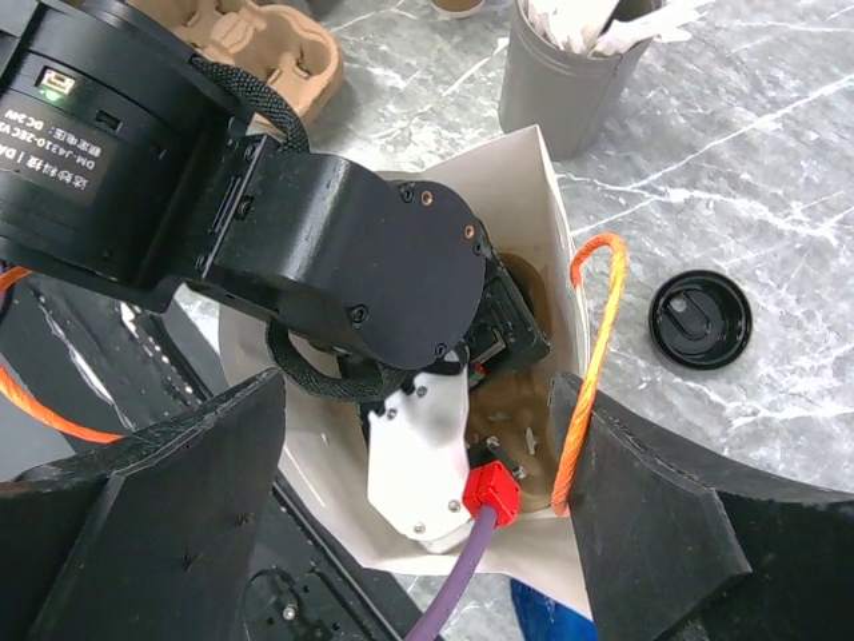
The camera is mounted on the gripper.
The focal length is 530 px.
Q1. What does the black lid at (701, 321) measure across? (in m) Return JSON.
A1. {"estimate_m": 0.090}

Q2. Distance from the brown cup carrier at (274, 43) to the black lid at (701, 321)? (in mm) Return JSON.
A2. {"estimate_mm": 480}

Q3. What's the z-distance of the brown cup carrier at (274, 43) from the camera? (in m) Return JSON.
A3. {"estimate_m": 0.502}

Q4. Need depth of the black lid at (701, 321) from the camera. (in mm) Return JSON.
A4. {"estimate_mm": 477}

